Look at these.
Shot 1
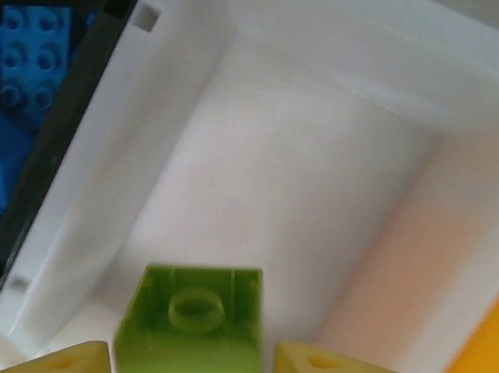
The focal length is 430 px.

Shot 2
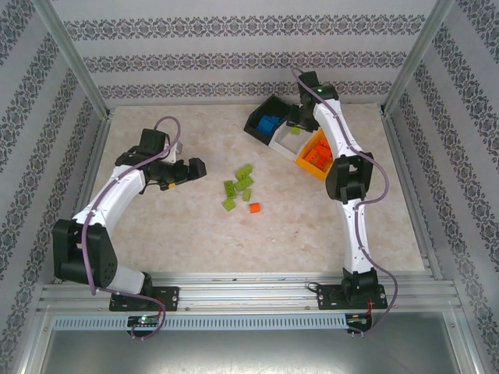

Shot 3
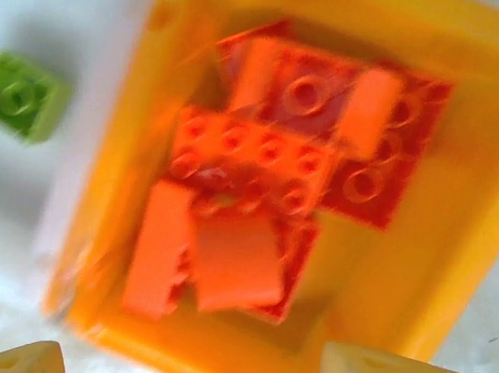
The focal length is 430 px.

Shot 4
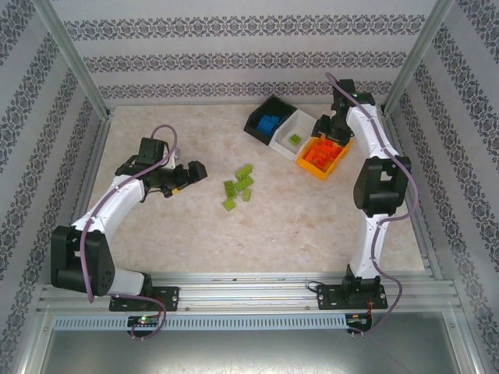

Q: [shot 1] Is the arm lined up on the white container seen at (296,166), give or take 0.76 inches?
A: Nope.
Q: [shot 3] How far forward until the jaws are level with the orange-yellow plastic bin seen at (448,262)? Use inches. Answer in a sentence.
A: Moving straight along its axis, the tool tip reaches the level of the orange-yellow plastic bin seen at (448,262) after 1.5 inches.
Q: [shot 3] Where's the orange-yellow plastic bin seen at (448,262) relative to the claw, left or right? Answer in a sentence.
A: Compared with the jaws, the orange-yellow plastic bin seen at (448,262) is off to the right.
